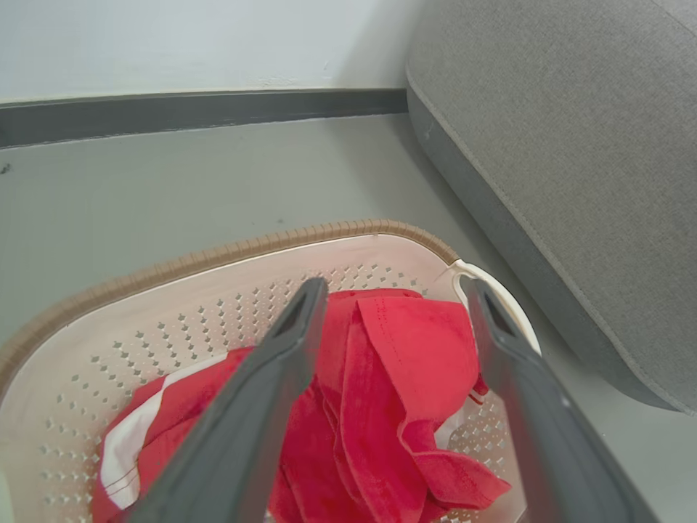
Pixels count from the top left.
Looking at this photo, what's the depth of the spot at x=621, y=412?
40.0 centimetres

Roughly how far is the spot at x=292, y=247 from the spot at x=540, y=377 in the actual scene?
20.2 centimetres

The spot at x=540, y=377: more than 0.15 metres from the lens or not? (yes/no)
no

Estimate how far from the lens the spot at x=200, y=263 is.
22.2 centimetres

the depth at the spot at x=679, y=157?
24.6 centimetres

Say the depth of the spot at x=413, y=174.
53.3 centimetres

